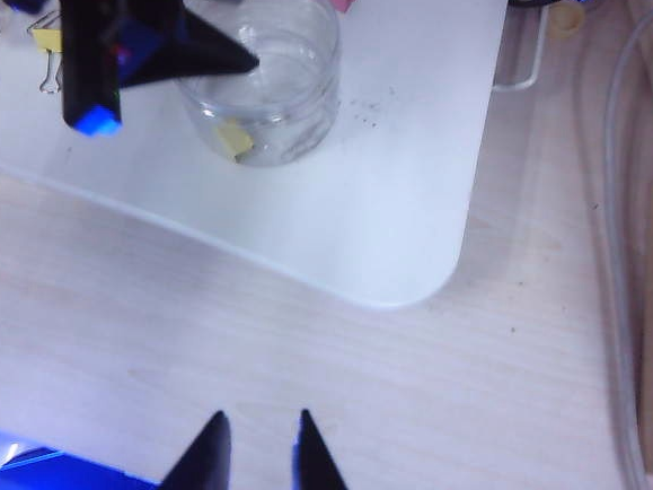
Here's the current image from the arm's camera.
Q1. To push the yellow clip at (49, 38) off the nearer of the photo's left and right edges, which side of it do I poke, right or left?
A1. right

Q2. If a spotlight crossed the photo starting at the left edge, would it light the yellow clip at (49, 38) after or before lighting the centre?
A2. before

